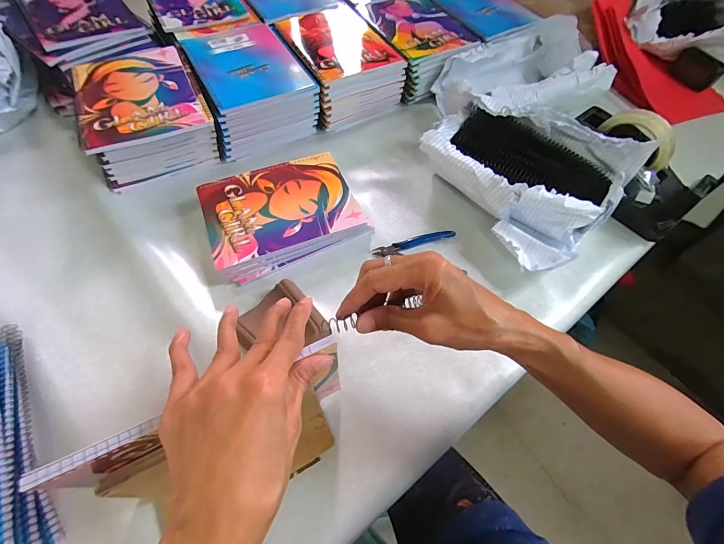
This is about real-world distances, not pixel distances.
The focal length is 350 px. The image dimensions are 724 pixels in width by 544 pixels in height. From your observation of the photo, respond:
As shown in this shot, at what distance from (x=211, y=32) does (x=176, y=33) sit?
0.056 metres

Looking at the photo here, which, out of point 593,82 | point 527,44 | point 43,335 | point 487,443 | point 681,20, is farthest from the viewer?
point 487,443

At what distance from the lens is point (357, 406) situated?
0.383 m

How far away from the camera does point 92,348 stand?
1.350 ft

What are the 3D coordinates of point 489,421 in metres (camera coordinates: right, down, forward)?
(0.434, 0.503, 1.195)

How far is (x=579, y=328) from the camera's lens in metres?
1.313

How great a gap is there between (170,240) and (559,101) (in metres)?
0.648

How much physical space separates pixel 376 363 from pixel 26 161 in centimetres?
62.1

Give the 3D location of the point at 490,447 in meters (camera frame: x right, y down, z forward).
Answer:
(0.425, 0.576, 1.167)

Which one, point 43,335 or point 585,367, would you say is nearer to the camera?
point 585,367

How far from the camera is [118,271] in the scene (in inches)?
18.09

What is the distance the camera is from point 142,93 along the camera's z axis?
19.73 inches

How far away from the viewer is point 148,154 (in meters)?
0.502

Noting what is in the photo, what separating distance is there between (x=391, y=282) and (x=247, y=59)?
510 millimetres

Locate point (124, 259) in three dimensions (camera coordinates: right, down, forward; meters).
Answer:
(-0.308, -0.017, 0.466)

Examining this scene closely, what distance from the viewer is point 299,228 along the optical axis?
46.2 cm

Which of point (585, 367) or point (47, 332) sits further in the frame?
point (47, 332)

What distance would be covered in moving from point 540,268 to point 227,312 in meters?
0.365

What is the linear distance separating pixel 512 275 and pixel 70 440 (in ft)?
1.739

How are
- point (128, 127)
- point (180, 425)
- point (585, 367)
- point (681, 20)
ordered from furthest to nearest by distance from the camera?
point (681, 20) > point (128, 127) > point (585, 367) > point (180, 425)

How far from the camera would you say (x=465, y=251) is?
0.495 m

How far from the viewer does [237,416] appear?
197 mm

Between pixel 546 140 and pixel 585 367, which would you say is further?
pixel 546 140
